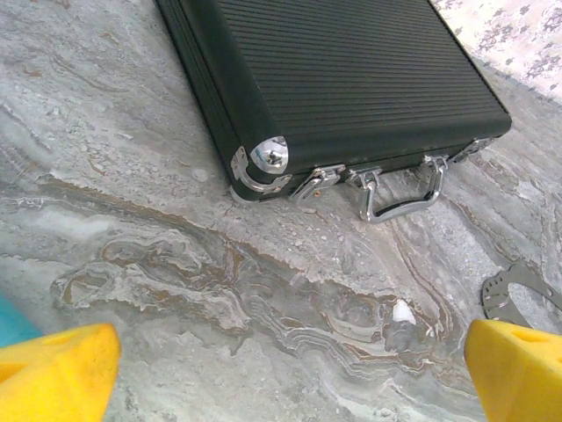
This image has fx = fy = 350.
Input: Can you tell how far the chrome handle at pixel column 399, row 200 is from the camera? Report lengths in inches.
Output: 12.3 inches
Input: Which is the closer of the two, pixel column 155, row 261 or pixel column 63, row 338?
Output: pixel column 63, row 338
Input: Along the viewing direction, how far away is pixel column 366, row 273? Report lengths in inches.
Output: 10.2 inches
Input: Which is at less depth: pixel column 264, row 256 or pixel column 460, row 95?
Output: pixel column 264, row 256
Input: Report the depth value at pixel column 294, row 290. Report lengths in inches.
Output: 9.0 inches
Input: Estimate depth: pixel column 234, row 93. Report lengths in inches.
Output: 7.9 inches
